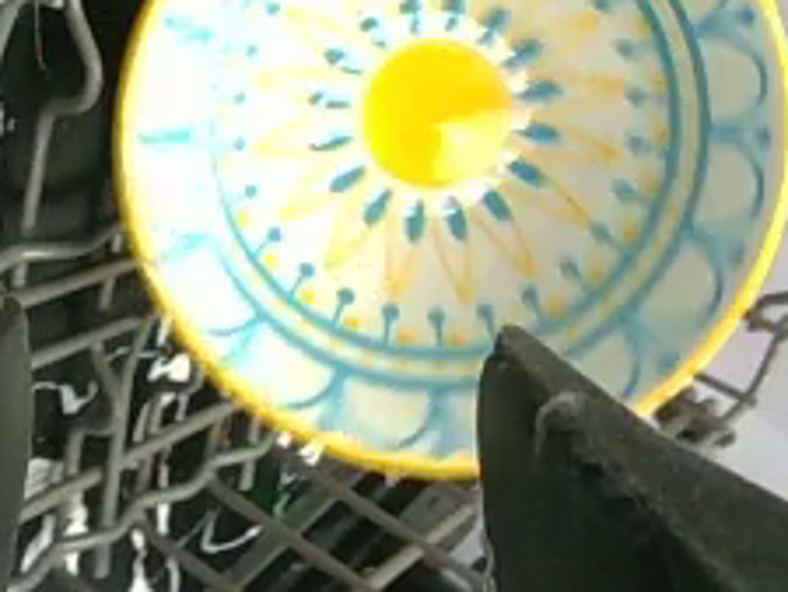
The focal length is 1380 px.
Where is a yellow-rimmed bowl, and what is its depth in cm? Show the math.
Pixel: (457, 134)
Endpoints: (133, 251), (775, 7)
Size in the image = sqrt((775 - 133)^2 + (251 - 7)^2) = 687 px
True size ≈ 12.5 cm
Depth = focal length * true size / size in the image = 1380 * 12.5 / 687 = 25.1 cm
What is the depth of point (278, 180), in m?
0.272
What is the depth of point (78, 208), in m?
0.286
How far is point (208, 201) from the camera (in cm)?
26.2
